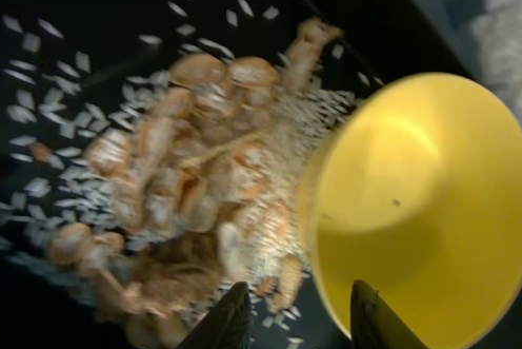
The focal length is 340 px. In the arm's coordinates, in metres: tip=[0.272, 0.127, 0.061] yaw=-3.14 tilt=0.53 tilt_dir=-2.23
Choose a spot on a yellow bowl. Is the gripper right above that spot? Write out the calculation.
Yellow bowl: pixel (421, 205)
Where the gripper would land: (253, 245)
Offset right in the picture ≈ 0.091 m
Offset up in the picture ≈ 0.016 m
Picture right, in the arm's axes = (cos(yaw), sin(yaw)) = (cos(-3.14), sin(-3.14)) = (-1.000, -0.002)
Picture up, in the arm's axes = (-sin(yaw), cos(yaw)) = (0.002, -1.000)
Move = offset right × picture right + offset up × picture up = 0.091 × (-1.000, -0.002) + 0.016 × (0.002, -1.000) = (-0.091, -0.016) m
New position = tip + move = (0.272, 0.127) + (-0.091, -0.016) = (0.181, 0.111) m
Distance to move = √((-0.091)² + (-0.016)²) = 0.092 m
Lined up (within 0.02 m)? 0.092 ≥ 0.02, so no
